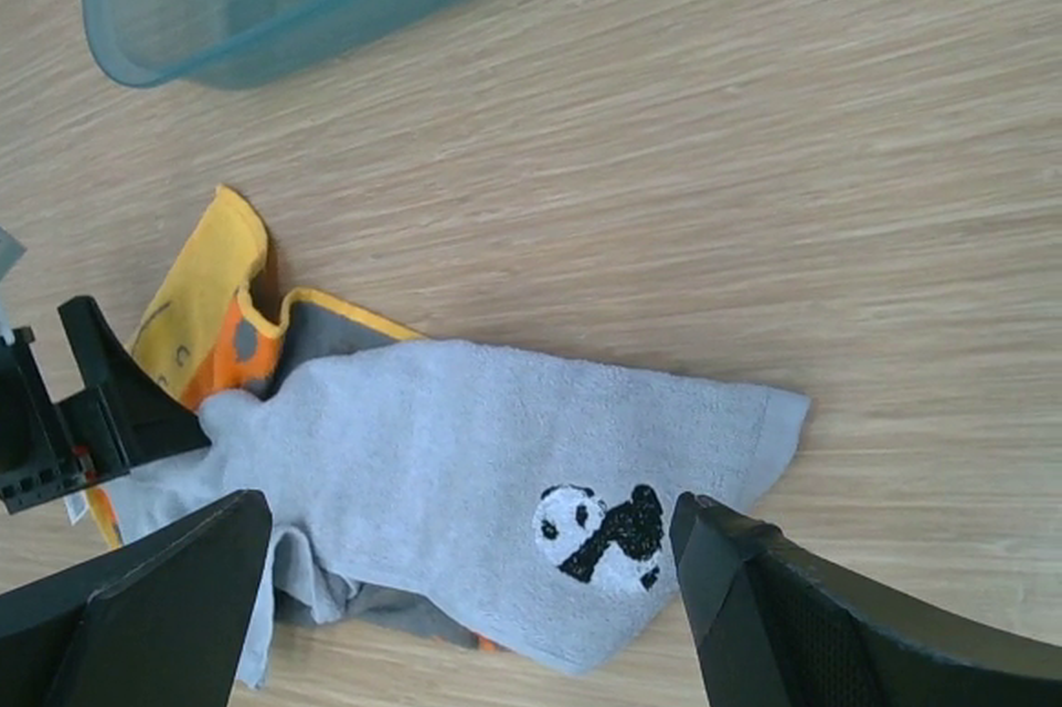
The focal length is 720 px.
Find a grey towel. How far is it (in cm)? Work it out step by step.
Location: (496, 481)
Edges: (436, 603), (475, 346)
Size in the image = √((475 − 436)² + (603 − 346)²) = 260 px
Real size ≈ 13.0 cm
Depth = focal length × real size ÷ size in the image = 720 × 13.0 ÷ 260 = 36.0 cm
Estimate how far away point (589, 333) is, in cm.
34.4
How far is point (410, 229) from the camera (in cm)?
40.3
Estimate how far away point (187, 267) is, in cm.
49.9
